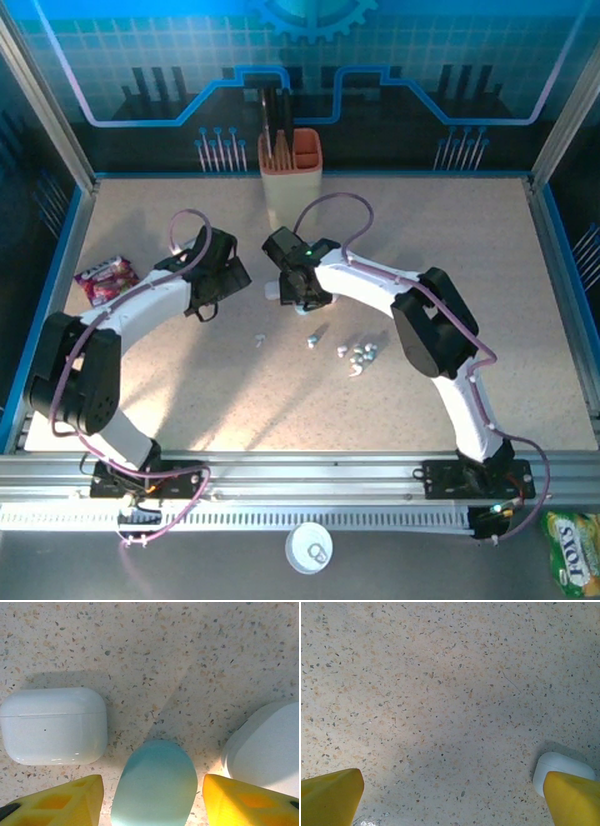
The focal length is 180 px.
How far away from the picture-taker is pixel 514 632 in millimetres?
186

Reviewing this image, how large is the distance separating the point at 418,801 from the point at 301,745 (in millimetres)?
107

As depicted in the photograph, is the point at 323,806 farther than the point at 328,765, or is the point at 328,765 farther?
the point at 328,765

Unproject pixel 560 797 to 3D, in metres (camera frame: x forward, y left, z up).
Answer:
(0.078, -0.048, -0.037)

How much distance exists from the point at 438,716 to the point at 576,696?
153mm

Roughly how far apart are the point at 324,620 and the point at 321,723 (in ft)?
0.285

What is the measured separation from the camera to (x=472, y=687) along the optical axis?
6.88 inches

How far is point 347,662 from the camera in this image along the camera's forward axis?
154 millimetres

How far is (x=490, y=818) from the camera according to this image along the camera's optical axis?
6.79 inches

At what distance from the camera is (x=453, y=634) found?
173 millimetres

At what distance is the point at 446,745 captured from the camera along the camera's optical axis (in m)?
0.168

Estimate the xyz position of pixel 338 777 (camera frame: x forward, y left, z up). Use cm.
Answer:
(7.7, 4.8, -2.7)

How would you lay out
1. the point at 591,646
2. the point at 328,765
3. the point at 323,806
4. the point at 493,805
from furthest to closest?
the point at 591,646 > the point at 493,805 > the point at 328,765 > the point at 323,806

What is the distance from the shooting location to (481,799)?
17.2cm

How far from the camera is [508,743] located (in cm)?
17.9

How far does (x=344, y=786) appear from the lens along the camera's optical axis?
7.9 cm

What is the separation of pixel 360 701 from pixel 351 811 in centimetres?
9.5

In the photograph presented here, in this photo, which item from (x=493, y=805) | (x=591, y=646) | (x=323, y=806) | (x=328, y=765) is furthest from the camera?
(x=591, y=646)

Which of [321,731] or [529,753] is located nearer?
[321,731]

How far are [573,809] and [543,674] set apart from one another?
15.2cm

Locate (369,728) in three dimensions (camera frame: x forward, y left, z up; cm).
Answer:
(15.6, 7.0, -1.3)

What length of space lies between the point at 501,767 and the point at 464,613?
0.155 m

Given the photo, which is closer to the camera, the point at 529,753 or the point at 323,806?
the point at 323,806
